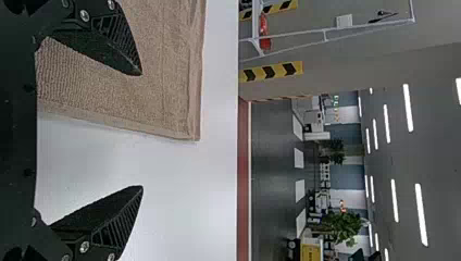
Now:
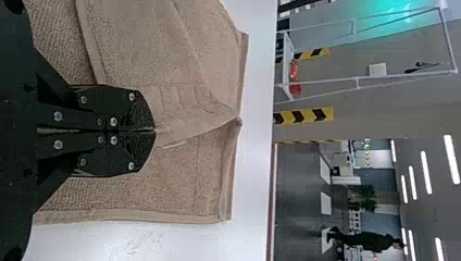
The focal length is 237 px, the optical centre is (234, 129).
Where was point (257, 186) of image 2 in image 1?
[225, 118]
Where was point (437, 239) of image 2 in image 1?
[392, 180]
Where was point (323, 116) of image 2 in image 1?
[293, 71]
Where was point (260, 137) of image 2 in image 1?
[226, 73]
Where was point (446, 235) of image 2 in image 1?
[399, 176]
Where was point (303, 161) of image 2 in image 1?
[277, 119]
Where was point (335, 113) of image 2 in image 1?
[304, 67]
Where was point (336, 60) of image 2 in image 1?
[305, 12]
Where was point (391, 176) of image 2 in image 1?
[357, 130]
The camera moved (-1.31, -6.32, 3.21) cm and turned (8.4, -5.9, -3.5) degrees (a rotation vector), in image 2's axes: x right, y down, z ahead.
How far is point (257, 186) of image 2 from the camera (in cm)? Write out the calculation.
In image 1: (225, 118)
Lens distortion: small
Corrected for the turn = (225, 118) rotated by (-8.4, 5.9, 3.5) degrees = (249, 153)
Disparity in y = 153 - 186 = -33 px
Pixels from centre = 153 - 129 = 24 px
Depth = (focal length * move down - pixels from centre * move ahead) / disparity = (237 * (-6.32) - 24 * 3.21) / (-33) = (-1497.84 - 77.04) / (-33) = -1574.88 / (-33) = 47.7 cm
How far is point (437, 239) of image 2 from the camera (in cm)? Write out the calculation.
In image 1: (392, 180)
Lens distortion: small
Corrected for the turn = (392, 180) rotated by (-8.4, 5.9, 3.5) degrees = (434, 236)
Disparity in x = 434 - 437 = -3 px, too small to triangulate
Estimated depth: about 631.5 cm
